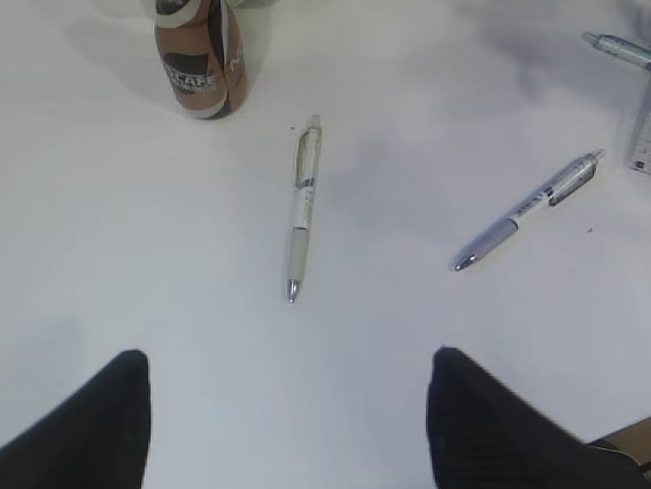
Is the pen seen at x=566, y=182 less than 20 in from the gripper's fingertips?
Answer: yep
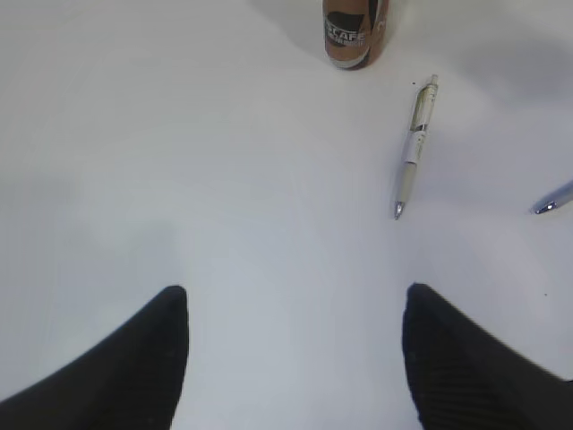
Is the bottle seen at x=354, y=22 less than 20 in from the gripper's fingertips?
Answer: yep
